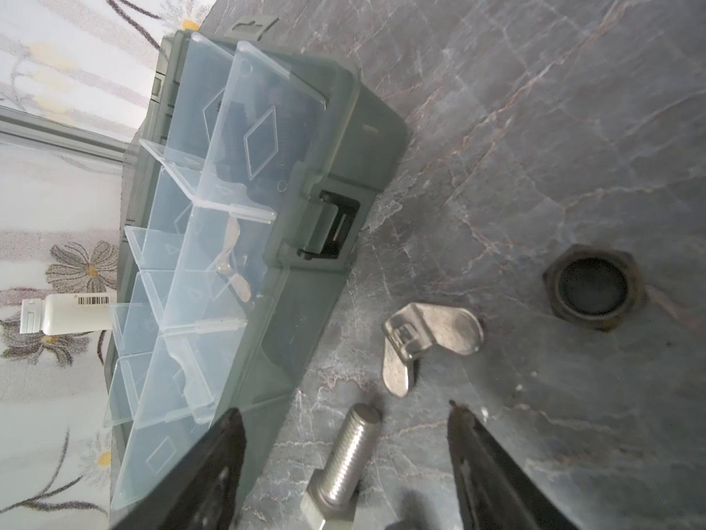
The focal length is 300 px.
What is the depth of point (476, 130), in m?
0.12
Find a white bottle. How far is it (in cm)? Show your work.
Position in the image: (65, 314)
Edges: (66, 293), (69, 333)
Apparent size = sqrt((69 - 66)**2 + (333 - 293)**2) = 40 px
Physical size ~ 5.0 cm
Distance from the camera = focal length * physical size / apparent size = 300 * 5.0 / 40 = 37.5 cm
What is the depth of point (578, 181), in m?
0.09
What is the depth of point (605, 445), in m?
0.09
